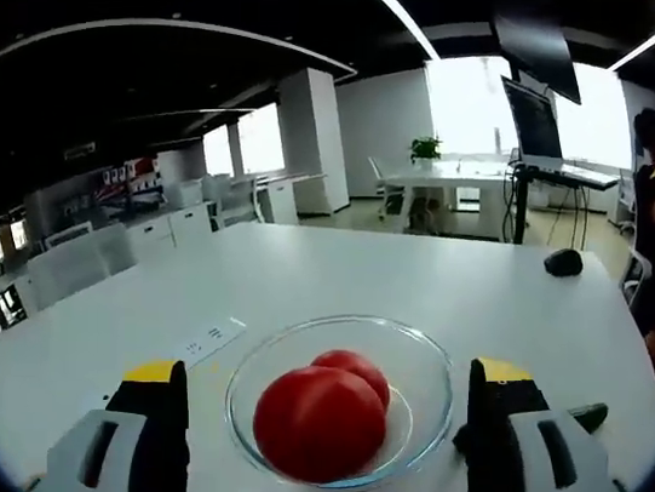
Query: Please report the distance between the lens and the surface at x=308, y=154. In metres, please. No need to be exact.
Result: 3.88 metres.
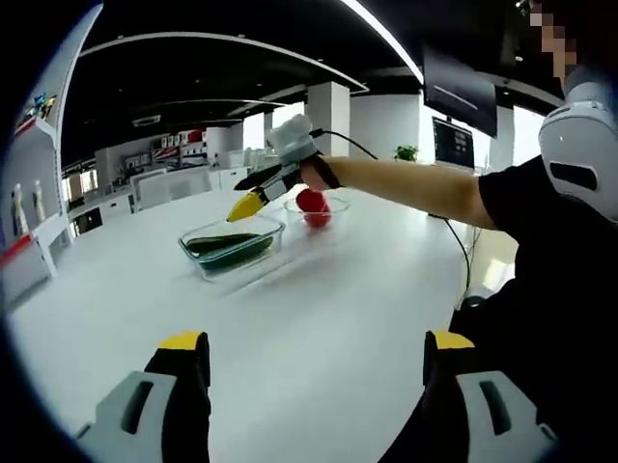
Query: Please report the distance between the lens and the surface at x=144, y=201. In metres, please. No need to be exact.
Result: 0.79 metres.
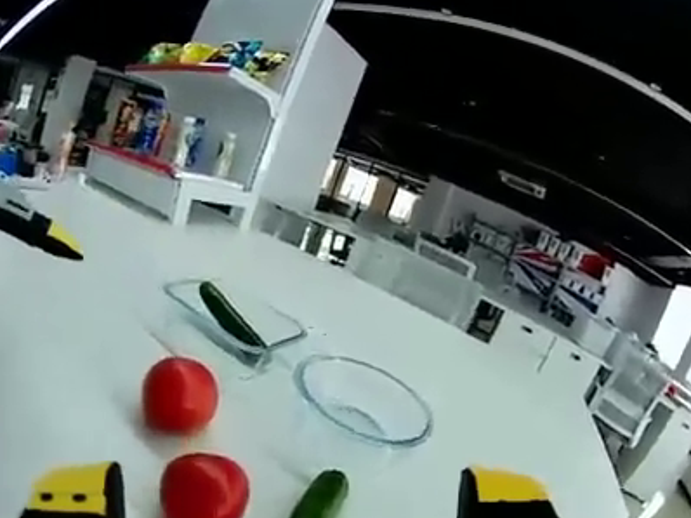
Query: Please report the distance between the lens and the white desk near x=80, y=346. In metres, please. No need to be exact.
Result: 0.34 metres.
